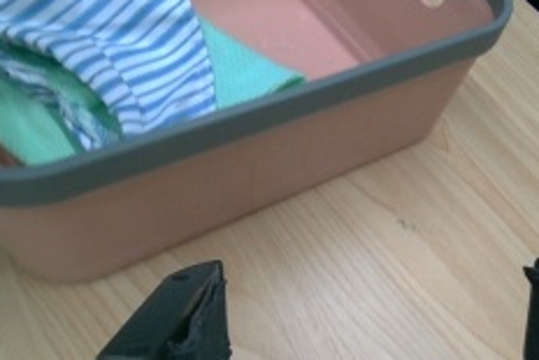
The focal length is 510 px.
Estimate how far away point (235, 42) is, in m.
0.287
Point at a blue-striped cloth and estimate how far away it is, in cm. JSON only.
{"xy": [110, 31], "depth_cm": 26.7}
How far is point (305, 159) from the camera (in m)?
0.247
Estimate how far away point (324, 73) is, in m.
0.325
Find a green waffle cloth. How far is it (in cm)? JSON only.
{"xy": [19, 124], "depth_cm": 25.1}
